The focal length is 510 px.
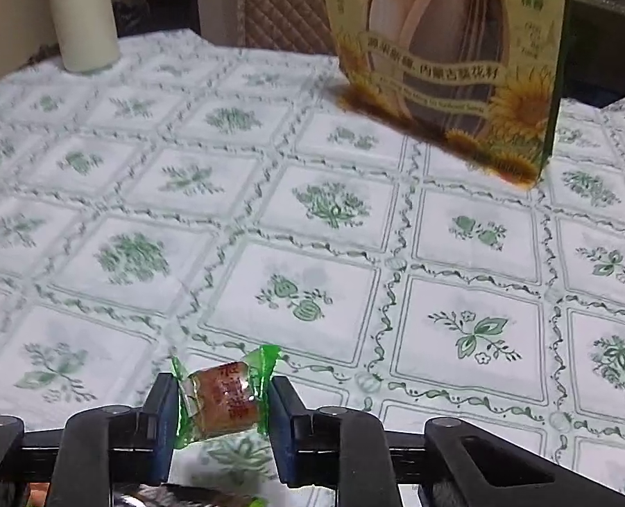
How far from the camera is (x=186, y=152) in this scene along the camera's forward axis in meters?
0.39

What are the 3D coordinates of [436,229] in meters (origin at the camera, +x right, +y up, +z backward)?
(0.081, 0.015, -0.331)

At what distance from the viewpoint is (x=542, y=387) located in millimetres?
245

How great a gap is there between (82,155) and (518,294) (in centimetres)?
33.8

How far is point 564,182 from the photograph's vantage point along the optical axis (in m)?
0.38

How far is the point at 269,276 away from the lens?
295mm

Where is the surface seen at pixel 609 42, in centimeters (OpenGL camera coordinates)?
(74.4, 50.2, -103.9)

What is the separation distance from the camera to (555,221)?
342 mm

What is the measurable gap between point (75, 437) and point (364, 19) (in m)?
0.37

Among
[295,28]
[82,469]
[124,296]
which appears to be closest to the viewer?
[82,469]

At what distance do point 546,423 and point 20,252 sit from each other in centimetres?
32.7

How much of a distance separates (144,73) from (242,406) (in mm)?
451

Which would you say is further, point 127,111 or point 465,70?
point 127,111

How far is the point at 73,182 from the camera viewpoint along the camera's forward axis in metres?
0.36

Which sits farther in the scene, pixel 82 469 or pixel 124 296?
pixel 124 296

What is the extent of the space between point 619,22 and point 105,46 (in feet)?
3.71

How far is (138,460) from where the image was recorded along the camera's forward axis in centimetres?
8.4

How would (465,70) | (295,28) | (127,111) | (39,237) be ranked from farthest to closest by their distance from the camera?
(295,28) > (127,111) > (465,70) > (39,237)

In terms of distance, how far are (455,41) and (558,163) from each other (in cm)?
14.4

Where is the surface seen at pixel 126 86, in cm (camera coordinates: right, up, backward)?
(-17.9, 16.8, -47.1)

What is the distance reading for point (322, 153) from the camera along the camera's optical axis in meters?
0.39

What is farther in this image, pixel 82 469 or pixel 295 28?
pixel 295 28

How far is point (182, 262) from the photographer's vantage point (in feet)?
0.98
